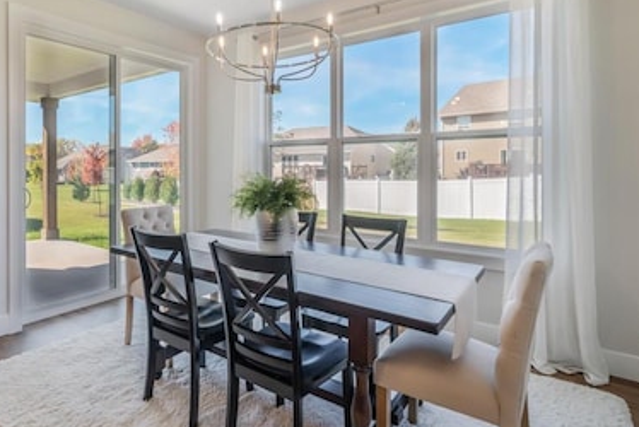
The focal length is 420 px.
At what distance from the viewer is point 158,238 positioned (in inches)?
77.6

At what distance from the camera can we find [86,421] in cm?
207

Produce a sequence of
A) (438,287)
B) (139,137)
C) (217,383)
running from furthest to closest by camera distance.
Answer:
(139,137) > (217,383) > (438,287)

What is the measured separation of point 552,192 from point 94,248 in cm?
358

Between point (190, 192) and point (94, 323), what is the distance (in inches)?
65.0

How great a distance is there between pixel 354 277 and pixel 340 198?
1828mm

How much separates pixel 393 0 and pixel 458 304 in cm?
248

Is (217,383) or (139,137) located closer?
(217,383)

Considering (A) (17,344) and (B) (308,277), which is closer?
(B) (308,277)

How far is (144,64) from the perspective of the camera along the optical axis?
152 inches

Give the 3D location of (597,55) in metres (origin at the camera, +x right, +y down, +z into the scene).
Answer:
(1.64, -0.98, 2.75)

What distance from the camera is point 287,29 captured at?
393 cm

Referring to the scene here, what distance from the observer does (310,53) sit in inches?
155

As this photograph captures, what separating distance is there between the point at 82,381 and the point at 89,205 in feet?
5.56

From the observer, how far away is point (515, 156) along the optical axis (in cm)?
294

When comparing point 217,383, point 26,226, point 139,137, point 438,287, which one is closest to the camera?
point 438,287

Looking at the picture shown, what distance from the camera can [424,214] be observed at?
350cm

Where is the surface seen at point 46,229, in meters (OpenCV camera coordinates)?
(-2.26, 0.14, 3.24)

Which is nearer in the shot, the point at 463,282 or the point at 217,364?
the point at 463,282

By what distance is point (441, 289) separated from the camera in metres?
2.00

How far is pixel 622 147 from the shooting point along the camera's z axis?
2761mm

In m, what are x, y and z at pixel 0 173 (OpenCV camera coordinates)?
(-2.35, -0.29, 2.79)

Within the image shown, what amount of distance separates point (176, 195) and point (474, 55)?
10.0 feet
